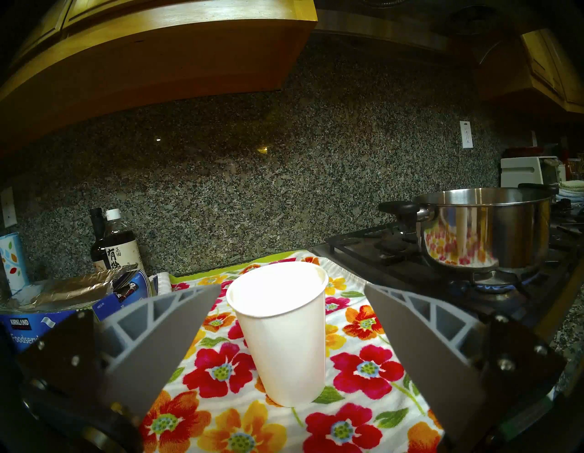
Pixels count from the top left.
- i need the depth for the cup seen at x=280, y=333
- Roughly 14.7cm.
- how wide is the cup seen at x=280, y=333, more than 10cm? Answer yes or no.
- No
